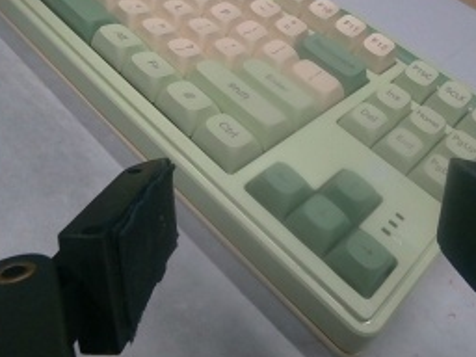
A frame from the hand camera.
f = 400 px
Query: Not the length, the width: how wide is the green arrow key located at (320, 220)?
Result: 16mm.
